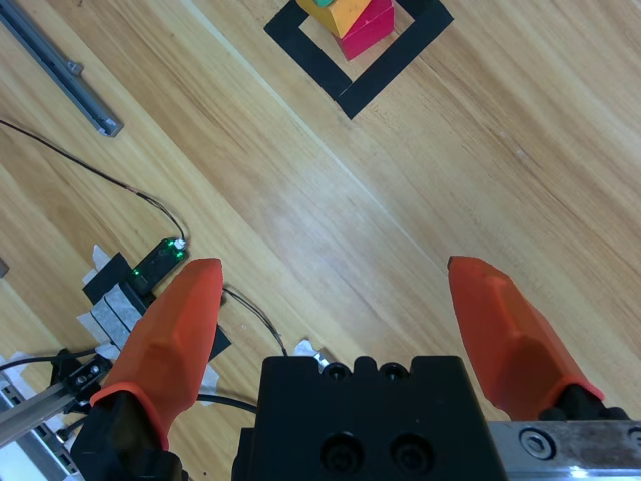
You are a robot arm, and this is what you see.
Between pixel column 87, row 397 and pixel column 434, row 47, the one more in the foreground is pixel column 434, row 47.
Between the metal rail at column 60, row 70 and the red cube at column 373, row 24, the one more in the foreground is the red cube.
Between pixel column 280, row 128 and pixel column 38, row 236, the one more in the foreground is pixel column 280, row 128.
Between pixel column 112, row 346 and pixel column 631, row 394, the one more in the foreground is pixel column 631, row 394.
